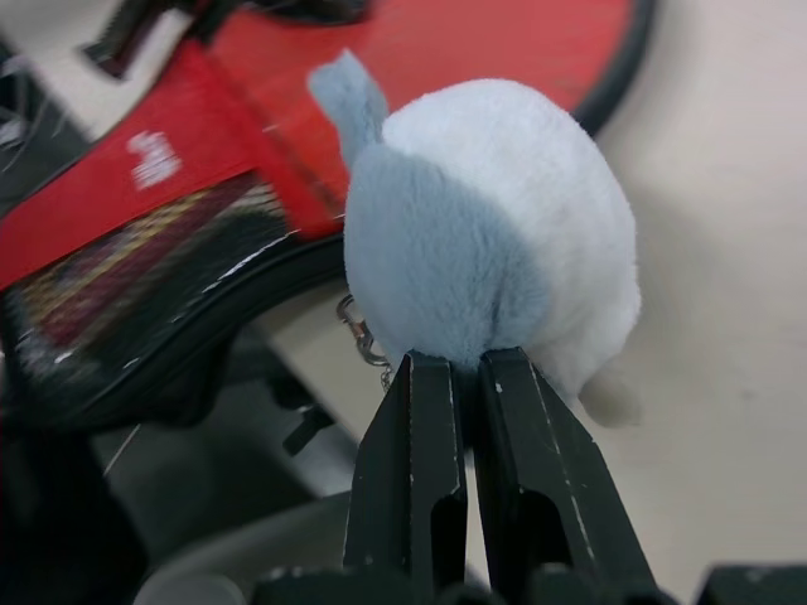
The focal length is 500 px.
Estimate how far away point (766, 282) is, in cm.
16.6
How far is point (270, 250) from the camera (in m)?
0.18
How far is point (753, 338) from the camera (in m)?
0.16
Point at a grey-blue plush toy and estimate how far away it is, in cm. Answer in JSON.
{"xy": [492, 232], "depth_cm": 8.2}
